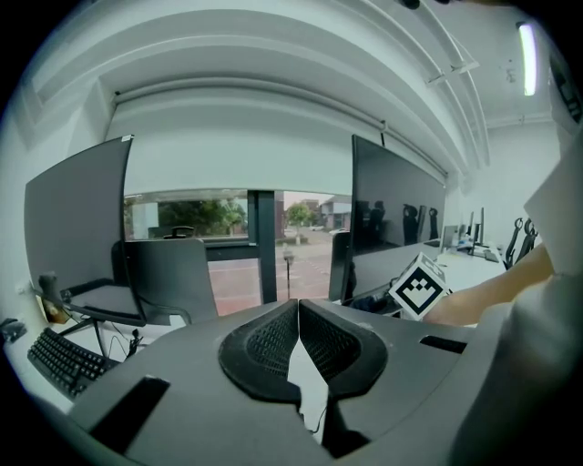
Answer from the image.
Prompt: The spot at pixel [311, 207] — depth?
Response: 76.9 centimetres

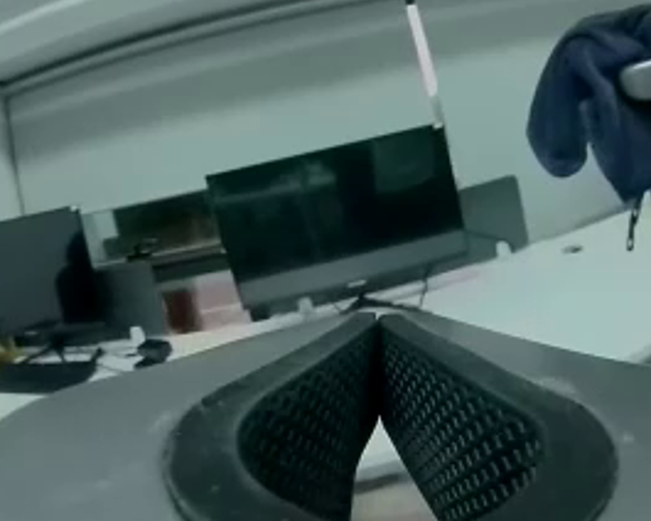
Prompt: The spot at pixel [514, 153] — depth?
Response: 129.1 centimetres

